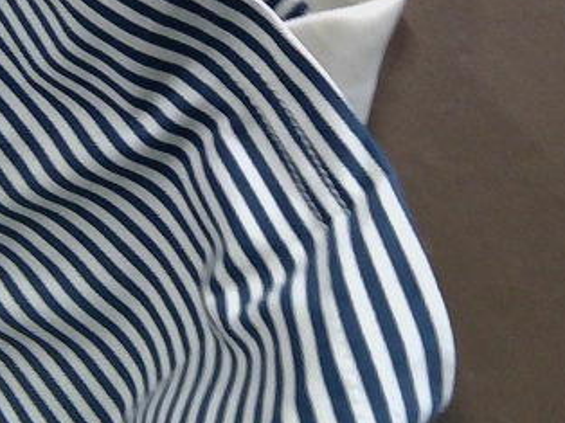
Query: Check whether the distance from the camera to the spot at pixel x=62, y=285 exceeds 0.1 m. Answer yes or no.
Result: yes
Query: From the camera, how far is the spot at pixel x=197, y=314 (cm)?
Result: approximately 21.0 cm
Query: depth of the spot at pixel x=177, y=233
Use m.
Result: approximately 0.214 m
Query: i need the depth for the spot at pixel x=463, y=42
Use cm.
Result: approximately 21.1 cm
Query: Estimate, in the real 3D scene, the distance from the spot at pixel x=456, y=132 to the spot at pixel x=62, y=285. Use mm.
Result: approximately 112 mm
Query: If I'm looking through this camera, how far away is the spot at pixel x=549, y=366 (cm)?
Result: approximately 21.9 cm
